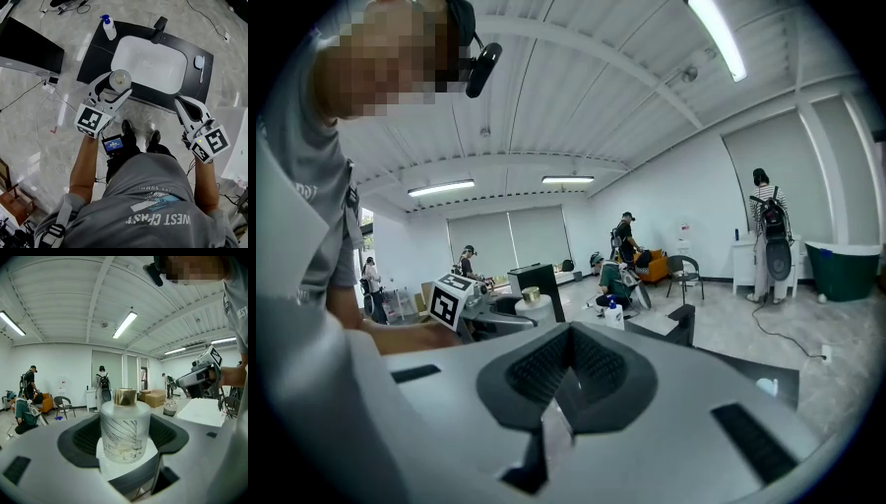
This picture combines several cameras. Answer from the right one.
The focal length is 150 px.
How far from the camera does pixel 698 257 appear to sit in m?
2.260

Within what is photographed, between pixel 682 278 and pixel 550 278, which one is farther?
pixel 682 278

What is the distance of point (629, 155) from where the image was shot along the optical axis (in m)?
2.780

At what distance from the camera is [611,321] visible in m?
0.557

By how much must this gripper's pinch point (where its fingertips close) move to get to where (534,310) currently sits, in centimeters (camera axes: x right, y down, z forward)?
(-5.5, 4.8, 12.1)

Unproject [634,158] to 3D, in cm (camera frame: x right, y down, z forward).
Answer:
(137.4, -199.2, 286.6)

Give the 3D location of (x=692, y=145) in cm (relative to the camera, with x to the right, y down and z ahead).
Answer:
(213.8, -184.6, 188.9)

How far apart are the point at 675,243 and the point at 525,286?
284.9 cm

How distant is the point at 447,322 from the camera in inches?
7.23

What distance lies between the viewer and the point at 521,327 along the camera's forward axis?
0.660ft

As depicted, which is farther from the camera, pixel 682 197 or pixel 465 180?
pixel 682 197

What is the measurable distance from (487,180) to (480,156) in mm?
888

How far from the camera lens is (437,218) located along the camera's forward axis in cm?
307.5

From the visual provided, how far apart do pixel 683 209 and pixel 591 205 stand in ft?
9.389

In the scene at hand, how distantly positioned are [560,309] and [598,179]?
3.740m

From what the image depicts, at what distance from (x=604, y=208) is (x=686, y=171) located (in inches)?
96.60

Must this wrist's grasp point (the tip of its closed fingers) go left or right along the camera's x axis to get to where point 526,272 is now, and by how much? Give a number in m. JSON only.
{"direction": "left", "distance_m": 0.372}

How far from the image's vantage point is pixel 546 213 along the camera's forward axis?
4503 mm

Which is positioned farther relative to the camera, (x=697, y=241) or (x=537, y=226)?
(x=537, y=226)

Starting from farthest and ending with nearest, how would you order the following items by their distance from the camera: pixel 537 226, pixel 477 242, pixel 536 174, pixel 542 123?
pixel 537 226 → pixel 477 242 → pixel 536 174 → pixel 542 123

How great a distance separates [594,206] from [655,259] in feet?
8.452

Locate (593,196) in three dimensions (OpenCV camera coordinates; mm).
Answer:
(669, -1695, 4629)

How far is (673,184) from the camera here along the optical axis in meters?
2.441

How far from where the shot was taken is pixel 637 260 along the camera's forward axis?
3038 mm

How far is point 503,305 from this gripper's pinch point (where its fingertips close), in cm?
22.4

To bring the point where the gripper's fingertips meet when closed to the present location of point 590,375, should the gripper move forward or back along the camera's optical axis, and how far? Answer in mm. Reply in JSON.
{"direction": "back", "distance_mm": 27}

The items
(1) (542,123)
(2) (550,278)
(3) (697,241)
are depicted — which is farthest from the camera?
(3) (697,241)
